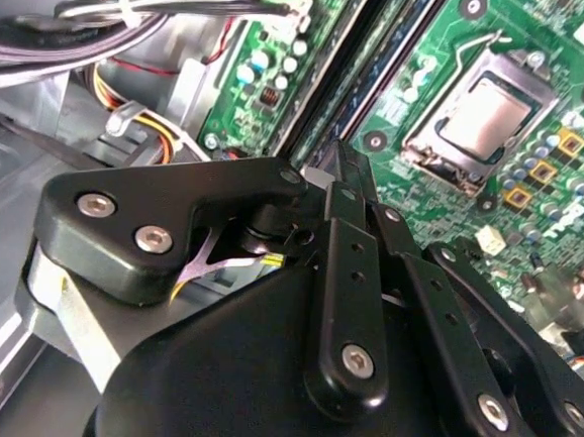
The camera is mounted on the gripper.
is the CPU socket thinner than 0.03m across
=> no
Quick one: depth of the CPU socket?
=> 0.196m
